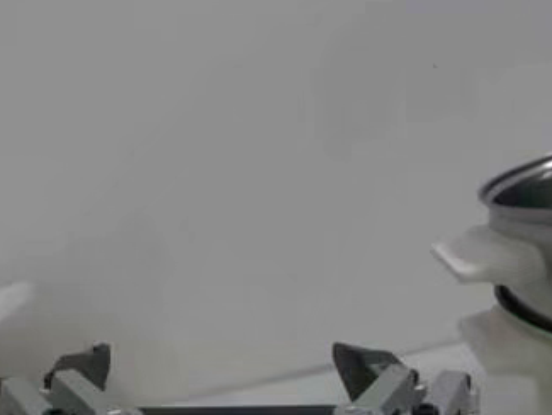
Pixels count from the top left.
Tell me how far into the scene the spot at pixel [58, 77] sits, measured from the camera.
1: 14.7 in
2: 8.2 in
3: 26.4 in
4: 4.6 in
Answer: 3: 26.4 in
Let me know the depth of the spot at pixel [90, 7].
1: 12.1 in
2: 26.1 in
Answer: 2: 26.1 in
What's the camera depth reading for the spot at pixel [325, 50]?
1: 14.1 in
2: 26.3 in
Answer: 2: 26.3 in
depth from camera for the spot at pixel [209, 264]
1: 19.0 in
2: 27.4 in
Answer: 2: 27.4 in
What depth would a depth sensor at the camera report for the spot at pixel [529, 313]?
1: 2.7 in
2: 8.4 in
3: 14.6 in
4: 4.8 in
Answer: 3: 14.6 in
